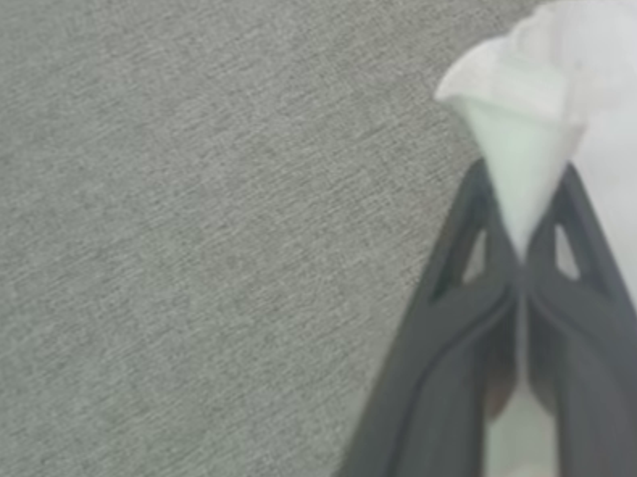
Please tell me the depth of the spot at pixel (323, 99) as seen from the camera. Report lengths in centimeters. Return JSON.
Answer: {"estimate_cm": 24.6}
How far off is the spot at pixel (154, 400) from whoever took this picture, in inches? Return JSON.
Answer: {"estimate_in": 9.2}
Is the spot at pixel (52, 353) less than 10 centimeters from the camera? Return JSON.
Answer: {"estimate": false}
